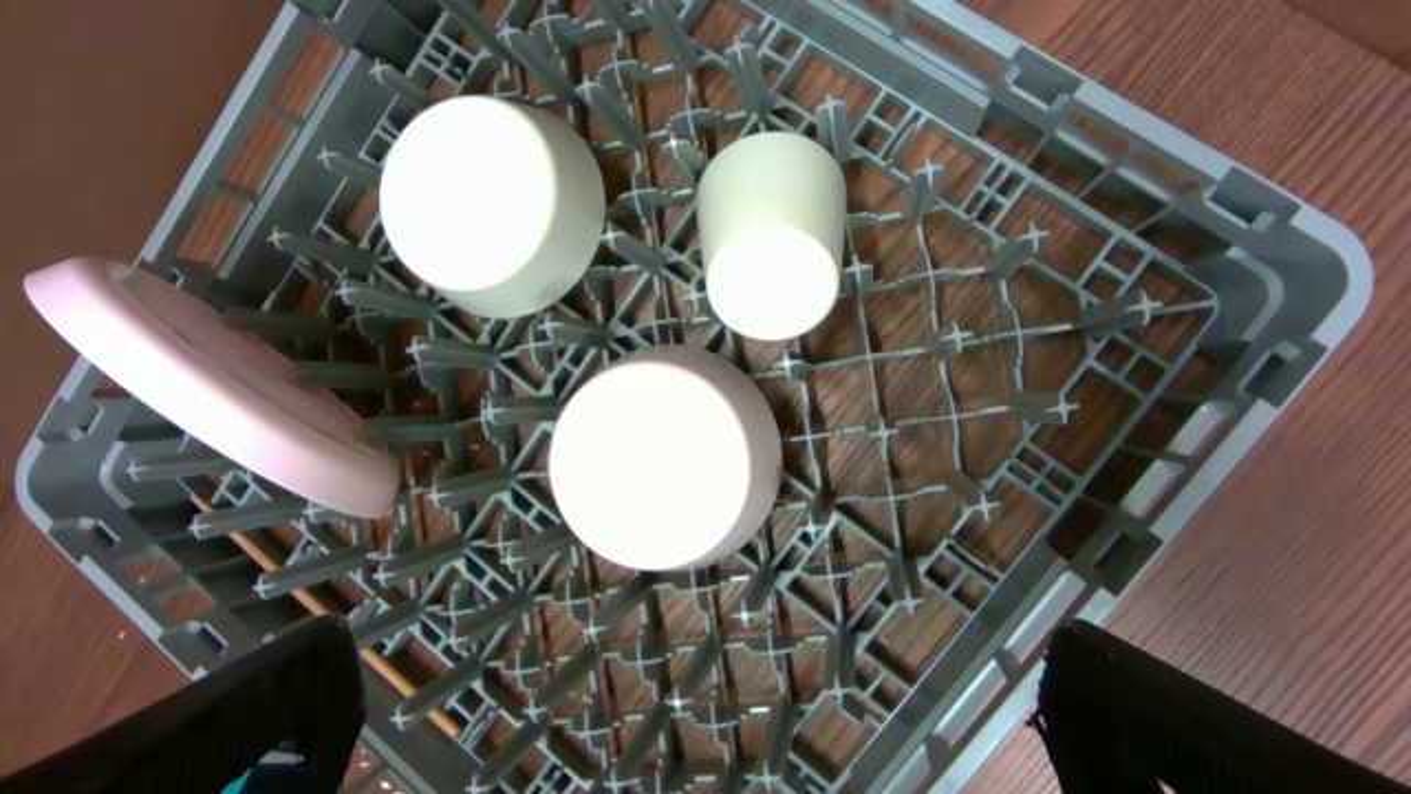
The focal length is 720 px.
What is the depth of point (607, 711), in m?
0.421
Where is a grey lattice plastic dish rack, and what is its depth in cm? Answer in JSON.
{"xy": [885, 638], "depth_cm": 39.4}
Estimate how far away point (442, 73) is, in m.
0.443
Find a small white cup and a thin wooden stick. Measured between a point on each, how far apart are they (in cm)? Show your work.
Small white cup: at (492, 199), depth ≈ 35.5 cm
Thin wooden stick: at (248, 543), depth ≈ 46.9 cm
Offset across the image ≈ 27.7 cm
Depth offset = 46.9 - 35.5 = 11.4 cm
Distance = sqrt(offset across the image^2 + depth offset^2) = sqrt(27.7^2 + 11.4^2) = 30.0 cm
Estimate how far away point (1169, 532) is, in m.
0.279
